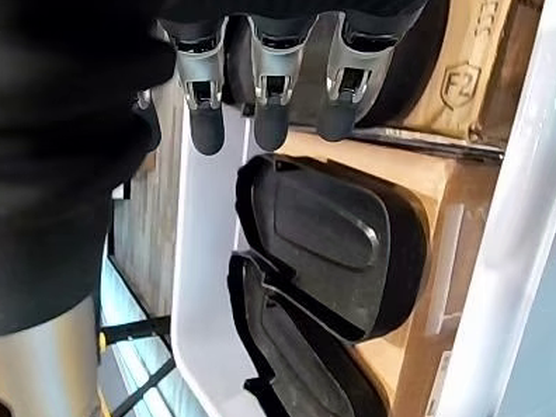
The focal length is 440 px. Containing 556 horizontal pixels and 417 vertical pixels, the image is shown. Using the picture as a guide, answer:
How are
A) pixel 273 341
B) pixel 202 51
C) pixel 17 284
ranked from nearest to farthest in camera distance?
pixel 17 284
pixel 202 51
pixel 273 341

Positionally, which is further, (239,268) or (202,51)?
(239,268)

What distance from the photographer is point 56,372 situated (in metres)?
0.070

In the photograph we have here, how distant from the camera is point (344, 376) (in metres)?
0.386

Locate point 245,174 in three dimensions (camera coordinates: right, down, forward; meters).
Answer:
(-0.039, -0.040, 0.519)

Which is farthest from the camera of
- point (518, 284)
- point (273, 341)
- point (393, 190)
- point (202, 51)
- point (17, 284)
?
point (273, 341)

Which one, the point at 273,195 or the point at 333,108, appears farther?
the point at 273,195

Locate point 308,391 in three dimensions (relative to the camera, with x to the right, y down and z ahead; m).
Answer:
(0.028, 0.173, 0.423)

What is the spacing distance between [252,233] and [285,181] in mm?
84

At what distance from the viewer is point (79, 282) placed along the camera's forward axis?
6.6cm

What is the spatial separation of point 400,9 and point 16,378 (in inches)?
3.77

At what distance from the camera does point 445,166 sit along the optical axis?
0.330 m

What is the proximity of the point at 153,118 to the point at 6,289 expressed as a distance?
0.115 ft

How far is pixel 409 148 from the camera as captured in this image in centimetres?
34.6

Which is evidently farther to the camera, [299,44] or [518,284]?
[518,284]

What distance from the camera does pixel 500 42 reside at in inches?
10.89

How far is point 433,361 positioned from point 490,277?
192 mm

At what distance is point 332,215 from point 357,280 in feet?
0.211

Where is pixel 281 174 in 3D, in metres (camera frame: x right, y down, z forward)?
(0.003, -0.036, 0.474)

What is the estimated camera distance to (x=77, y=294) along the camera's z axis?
0.067 meters

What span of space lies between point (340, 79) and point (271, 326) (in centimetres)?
36.1

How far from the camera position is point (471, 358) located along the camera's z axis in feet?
0.860

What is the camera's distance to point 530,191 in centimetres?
22.8
